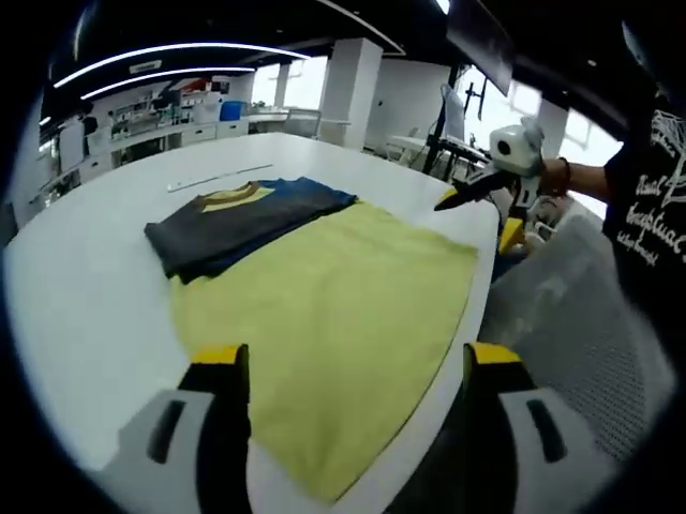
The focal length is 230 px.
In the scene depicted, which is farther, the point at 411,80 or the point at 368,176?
the point at 411,80

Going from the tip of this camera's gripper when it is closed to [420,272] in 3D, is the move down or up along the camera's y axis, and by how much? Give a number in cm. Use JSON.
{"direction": "up", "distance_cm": 2.5}

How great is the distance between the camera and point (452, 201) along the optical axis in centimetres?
32.8

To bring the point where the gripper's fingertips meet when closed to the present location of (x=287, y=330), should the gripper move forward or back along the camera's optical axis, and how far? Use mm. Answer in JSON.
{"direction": "forward", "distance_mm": 55}

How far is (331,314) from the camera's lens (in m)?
0.203

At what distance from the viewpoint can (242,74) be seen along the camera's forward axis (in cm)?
464.9

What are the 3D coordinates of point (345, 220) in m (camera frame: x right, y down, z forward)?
(-0.012, -0.051, 0.355)

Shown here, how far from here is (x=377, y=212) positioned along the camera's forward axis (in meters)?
0.400

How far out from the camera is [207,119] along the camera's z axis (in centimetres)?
173.0

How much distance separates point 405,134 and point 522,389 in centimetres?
533.6

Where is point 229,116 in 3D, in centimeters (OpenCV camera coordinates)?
(-141.9, -156.6, 197.3)

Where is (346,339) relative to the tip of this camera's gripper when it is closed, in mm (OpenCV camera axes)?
(-3, 24, 59)

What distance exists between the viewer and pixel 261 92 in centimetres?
494.9

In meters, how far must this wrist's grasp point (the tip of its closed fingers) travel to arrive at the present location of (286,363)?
0.067

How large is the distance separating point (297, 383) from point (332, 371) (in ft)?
0.097

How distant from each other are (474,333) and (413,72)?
5.597 metres

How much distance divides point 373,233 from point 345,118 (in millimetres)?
4429

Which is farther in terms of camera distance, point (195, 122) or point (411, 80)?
point (411, 80)

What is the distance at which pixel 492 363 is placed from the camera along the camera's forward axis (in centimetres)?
7.9

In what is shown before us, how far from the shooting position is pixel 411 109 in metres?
4.213

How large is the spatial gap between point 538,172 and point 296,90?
6.466 metres

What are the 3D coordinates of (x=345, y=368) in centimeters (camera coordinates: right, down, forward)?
(-0.6, 9.1, 16.0)

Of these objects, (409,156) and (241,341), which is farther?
(409,156)

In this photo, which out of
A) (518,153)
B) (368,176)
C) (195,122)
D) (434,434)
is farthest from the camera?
(195,122)

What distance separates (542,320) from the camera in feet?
0.509

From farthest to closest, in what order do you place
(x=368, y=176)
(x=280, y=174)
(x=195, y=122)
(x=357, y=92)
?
(x=357, y=92) > (x=195, y=122) > (x=368, y=176) > (x=280, y=174)

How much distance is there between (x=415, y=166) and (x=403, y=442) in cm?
263.8
